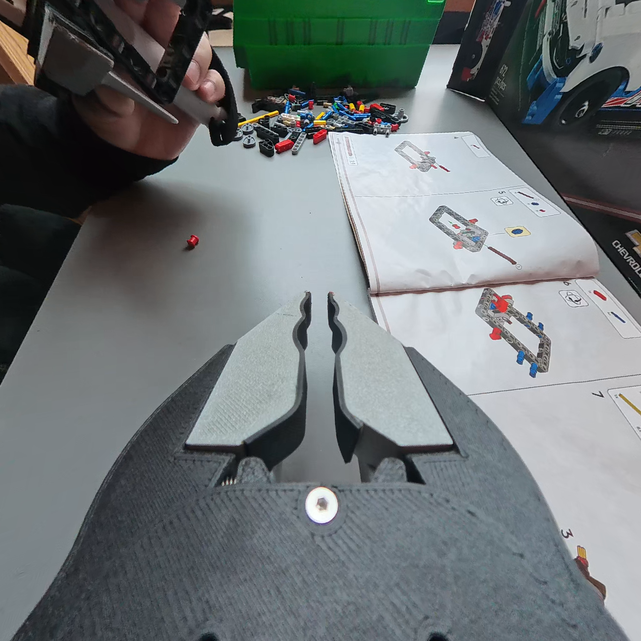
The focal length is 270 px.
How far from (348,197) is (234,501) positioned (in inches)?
11.02

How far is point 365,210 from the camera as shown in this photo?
0.868 ft

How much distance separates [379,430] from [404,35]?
543 millimetres

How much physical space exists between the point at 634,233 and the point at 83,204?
0.51 metres

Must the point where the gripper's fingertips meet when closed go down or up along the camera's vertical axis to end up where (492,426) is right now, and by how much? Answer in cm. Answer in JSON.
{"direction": "down", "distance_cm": 4.1}

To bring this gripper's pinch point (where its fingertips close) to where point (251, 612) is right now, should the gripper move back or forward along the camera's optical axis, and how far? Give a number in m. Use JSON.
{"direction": "back", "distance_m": 0.115}

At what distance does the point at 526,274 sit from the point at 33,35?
357 millimetres

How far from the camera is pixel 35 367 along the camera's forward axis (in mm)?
177

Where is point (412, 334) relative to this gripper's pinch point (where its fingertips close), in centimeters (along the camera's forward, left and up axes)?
(3.8, -6.6, -2.4)

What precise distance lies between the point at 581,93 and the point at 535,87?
0.247 ft

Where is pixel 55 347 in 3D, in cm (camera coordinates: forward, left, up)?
(18.5, 18.2, -1.8)

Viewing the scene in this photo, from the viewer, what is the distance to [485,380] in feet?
0.57

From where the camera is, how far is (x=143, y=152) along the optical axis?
244 millimetres

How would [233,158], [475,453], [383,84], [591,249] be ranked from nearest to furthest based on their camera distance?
[475,453], [591,249], [233,158], [383,84]

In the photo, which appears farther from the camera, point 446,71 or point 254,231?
point 446,71

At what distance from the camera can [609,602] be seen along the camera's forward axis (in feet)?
0.39

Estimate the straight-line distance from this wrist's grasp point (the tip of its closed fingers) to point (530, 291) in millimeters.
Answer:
178

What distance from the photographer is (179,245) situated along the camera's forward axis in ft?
0.79

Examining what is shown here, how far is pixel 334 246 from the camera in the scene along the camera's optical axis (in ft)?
0.80

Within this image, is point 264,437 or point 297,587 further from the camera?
point 264,437

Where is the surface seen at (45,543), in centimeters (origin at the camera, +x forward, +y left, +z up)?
(13.0, 13.2, -10.8)

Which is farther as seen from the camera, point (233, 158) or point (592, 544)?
point (233, 158)

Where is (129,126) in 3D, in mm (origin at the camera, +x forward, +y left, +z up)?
(220, 156, 158)

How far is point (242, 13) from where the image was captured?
1.130 feet

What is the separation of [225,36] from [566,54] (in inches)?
23.92

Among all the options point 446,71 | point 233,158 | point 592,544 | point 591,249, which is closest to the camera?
point 592,544

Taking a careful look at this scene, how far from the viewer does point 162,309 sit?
20.3 centimetres
